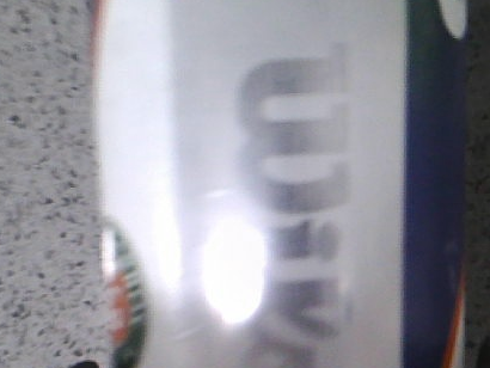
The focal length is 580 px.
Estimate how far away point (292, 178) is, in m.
0.074
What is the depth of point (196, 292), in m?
0.078
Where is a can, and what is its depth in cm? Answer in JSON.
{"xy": [279, 102], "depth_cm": 7.3}
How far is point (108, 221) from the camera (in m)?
0.085
